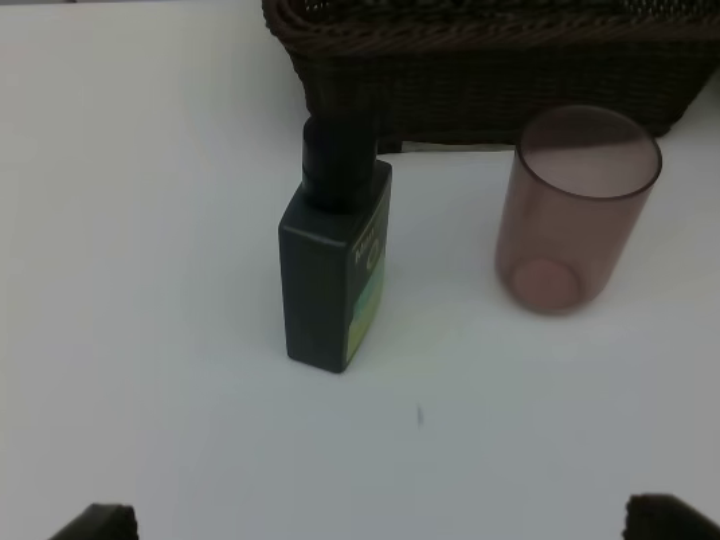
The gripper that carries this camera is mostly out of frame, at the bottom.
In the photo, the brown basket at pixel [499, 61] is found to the right of the gripper.
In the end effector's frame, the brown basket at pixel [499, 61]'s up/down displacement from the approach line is 3.2 cm up.
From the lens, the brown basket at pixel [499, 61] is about 46.4 cm away.
